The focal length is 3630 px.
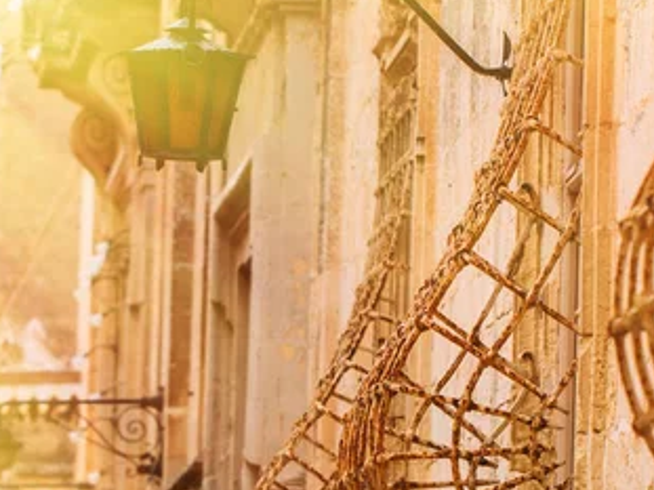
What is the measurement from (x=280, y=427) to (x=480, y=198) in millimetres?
7095

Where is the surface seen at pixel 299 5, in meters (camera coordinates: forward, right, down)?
(17.34, -0.13, -1.14)

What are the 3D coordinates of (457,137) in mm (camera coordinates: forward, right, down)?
(12415, 445, -367)

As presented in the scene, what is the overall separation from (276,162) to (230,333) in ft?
9.11

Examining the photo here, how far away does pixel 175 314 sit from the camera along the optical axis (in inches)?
897

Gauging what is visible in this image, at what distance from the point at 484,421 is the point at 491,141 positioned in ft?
3.04

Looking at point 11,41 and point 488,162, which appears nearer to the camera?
point 488,162

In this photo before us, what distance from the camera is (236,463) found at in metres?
19.0

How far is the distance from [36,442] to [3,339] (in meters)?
0.97

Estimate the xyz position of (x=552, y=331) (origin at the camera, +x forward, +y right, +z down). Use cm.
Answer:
(1037, 64, 25)

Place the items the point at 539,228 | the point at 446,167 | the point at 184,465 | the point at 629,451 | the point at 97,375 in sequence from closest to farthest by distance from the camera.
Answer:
the point at 629,451 < the point at 539,228 < the point at 446,167 < the point at 184,465 < the point at 97,375

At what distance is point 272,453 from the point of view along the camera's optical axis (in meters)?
16.8

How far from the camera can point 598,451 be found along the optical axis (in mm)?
8959

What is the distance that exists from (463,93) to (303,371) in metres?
4.75

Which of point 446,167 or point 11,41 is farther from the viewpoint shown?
point 11,41

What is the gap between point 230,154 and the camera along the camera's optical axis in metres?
19.3

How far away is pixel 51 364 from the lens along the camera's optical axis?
31.9m

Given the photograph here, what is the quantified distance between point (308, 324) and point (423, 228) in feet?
13.6

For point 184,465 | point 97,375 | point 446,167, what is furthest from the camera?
point 97,375

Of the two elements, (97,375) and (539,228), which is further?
(97,375)

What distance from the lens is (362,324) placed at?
1232cm

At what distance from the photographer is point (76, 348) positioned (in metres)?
34.9

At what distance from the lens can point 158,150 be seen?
13310mm
